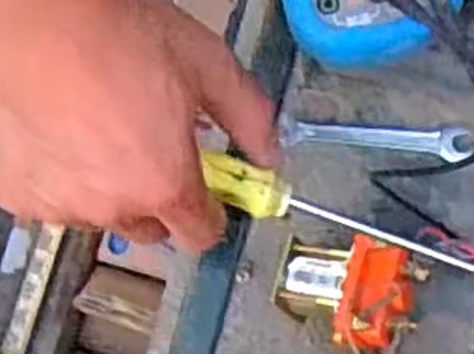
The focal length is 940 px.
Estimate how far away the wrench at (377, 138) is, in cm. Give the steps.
Edges: (281, 132), (470, 145)
Actual span parallel to the image plane ≈ 11.6 cm
Span in pixels = sqrt((470 - 281)^2 + (145 - 132)^2) = 189 px
Distance = focal length * actual span / span in pixels = 940 * 11.6 / 189 = 57.7 cm
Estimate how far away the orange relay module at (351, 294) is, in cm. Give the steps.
Edges: (281, 265), (412, 311)
Actual span parallel to the image plane ≈ 8.0 cm
Span in pixels = sqrt((412 - 281)^2 + (311 - 265)^2) = 139 px
Distance = focal length * actual span / span in pixels = 940 * 8.0 / 139 = 54.1 cm
